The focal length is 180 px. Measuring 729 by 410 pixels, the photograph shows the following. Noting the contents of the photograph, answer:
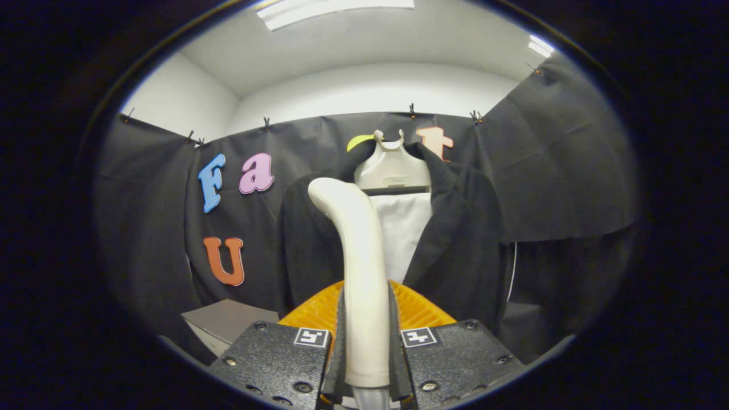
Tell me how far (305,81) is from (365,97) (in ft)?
1.849

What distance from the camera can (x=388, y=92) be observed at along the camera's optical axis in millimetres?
907

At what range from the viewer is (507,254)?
0.251 meters

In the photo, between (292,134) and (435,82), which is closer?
(292,134)

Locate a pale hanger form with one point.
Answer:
[393, 165]

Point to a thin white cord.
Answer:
[513,273]

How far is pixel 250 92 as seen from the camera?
101.9 centimetres

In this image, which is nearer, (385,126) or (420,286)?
(420,286)

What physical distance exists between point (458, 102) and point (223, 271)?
1.761 m

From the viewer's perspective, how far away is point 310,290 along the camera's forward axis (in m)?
0.234

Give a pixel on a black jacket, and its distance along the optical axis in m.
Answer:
(461, 239), 0.256 m

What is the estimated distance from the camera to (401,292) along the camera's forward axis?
11.5cm

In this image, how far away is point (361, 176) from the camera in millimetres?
305

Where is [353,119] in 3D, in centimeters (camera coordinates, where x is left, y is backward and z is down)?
(7.9, -82.7, -51.0)

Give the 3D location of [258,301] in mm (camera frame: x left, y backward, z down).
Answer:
(527, -633, 509)

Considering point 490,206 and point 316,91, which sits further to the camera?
point 316,91

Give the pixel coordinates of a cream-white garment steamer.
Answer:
[360,267]

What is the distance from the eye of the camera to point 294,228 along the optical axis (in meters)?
0.276

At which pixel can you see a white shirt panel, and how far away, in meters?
[405,230], 0.267 meters

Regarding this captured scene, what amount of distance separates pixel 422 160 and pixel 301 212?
0.233 metres

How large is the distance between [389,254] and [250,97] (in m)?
1.715

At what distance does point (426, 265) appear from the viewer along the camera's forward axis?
0.236m
